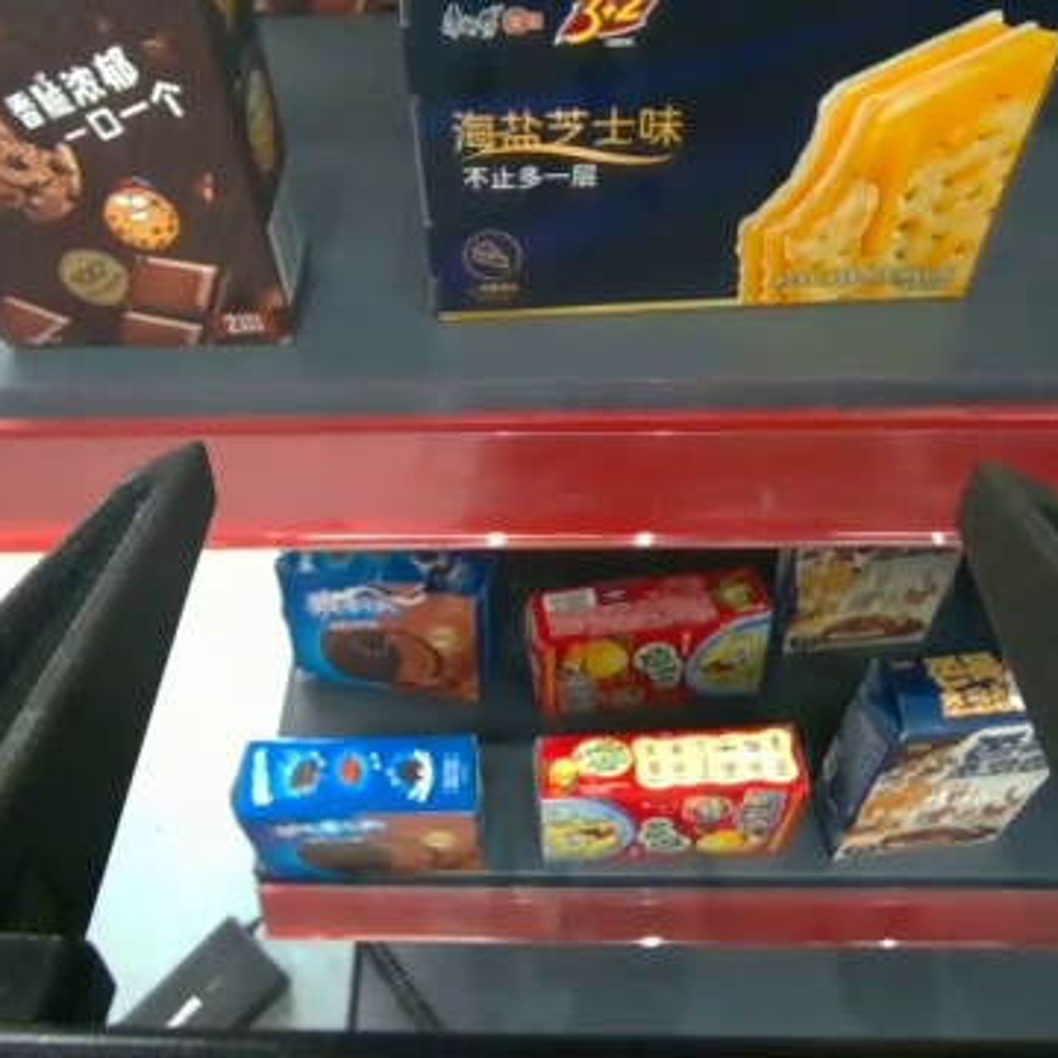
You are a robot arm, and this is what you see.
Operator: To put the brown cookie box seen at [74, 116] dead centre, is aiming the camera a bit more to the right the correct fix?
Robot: no
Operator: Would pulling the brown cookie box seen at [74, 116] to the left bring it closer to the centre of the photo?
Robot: no
